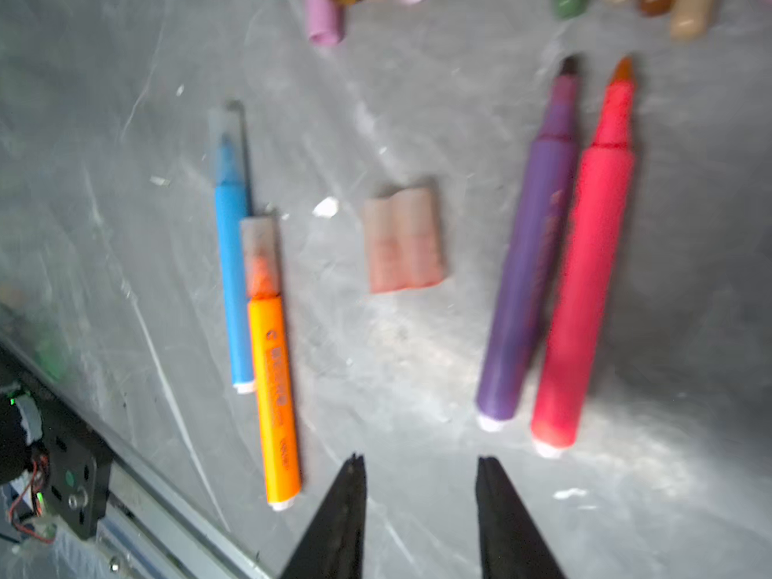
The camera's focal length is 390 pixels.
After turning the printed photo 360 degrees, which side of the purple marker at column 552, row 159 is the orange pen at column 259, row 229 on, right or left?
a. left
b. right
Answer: a
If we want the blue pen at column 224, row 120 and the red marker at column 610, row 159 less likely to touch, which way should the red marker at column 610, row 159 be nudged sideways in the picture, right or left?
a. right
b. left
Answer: a
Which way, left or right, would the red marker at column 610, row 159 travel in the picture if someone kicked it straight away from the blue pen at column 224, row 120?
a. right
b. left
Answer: a
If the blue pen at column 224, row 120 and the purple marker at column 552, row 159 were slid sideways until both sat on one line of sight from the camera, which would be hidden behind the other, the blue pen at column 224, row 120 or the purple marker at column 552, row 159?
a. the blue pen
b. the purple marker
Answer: a
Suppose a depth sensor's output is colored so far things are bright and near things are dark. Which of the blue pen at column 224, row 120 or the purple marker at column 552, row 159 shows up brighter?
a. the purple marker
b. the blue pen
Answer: b
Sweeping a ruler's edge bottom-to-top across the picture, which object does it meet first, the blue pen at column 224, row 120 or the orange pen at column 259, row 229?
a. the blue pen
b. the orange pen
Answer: b
